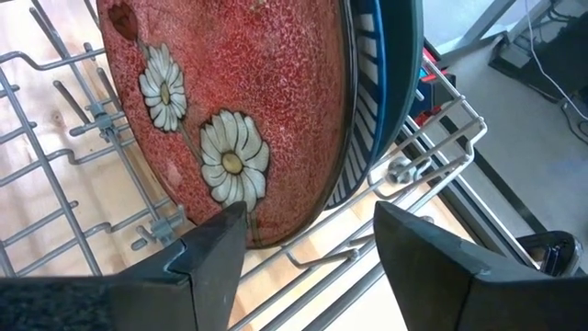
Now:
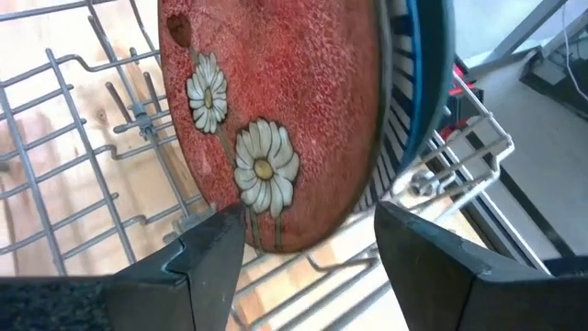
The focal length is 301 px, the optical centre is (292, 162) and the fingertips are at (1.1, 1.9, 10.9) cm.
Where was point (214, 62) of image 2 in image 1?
[167, 53]
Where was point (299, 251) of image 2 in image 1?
[277, 245]
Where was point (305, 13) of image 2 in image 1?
out of view
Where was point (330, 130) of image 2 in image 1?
[298, 114]
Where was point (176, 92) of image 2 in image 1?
[129, 90]
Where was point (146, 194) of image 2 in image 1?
[112, 199]
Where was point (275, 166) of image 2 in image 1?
[244, 159]
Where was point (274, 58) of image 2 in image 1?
[231, 43]
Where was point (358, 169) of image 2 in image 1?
[332, 151]
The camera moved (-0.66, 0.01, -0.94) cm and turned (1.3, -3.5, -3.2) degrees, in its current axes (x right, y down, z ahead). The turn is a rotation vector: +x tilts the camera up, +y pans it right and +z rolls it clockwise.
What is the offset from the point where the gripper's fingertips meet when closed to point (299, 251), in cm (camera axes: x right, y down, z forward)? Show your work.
In image 1: (277, 245)
Lens distortion: small
Without the rotation = (277, 245) rotated by (-1.3, 3.5, 3.2) degrees = (291, 252)
Shift in x = 291 - 299 = -8 px, too small to triangulate
Depth ≈ 17.0 cm
Right of the camera = (x - centre x) * depth / focal length = (299 - 292) * 17.0 / 301 = 0.4 cm
Down from the camera = (y - centre y) * depth / focal length = (251 - 162) * 17.0 / 301 = 5.0 cm
From the fingertips = (right, down, depth) - fingertips = (0.4, 5.0, 17.0) - (1.1, 1.9, 10.9) = (-0.7, 3.1, 6.1) cm
Between the fingers? no
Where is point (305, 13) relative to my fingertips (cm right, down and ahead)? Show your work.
In image 1: out of view, so can't triangulate
Depth ≈ 13.5 cm
Right of the camera = (x - centre x) * depth / focal length = (305 - 292) * 13.5 / 301 = 0.6 cm
Down from the camera = (y - centre y) * depth / focal length = (13 - 162) * 13.5 / 301 = -6.7 cm
From the fingertips = (right, down, depth) - fingertips = (0.6, -6.7, 13.5) - (1.1, 1.9, 10.9) = (-0.5, -8.6, 2.6) cm
Between the fingers? no
